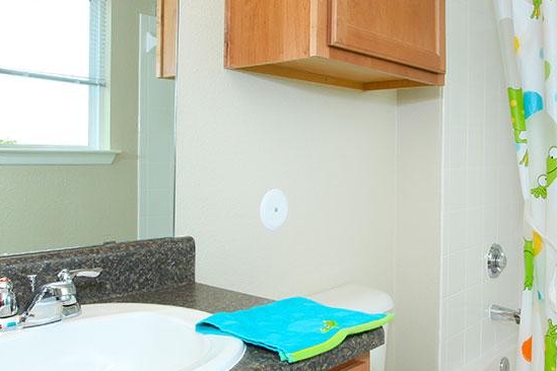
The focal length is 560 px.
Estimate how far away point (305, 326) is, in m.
0.932
